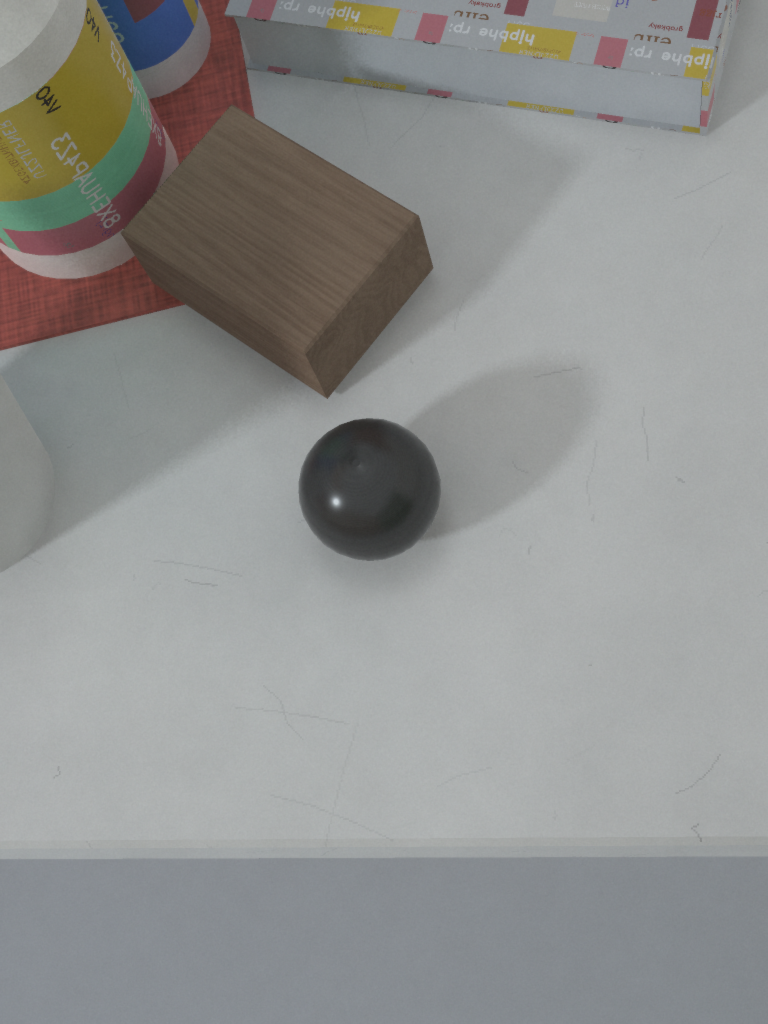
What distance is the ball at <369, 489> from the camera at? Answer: approx. 39 cm
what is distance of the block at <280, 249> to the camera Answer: approx. 42 cm
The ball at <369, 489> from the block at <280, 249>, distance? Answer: approx. 8 cm
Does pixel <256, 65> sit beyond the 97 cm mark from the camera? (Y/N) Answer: N
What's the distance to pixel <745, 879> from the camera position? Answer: approx. 103 cm
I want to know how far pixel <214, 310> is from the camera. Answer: approx. 44 cm
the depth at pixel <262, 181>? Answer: approx. 43 cm
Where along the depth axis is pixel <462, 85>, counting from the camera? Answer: approx. 47 cm
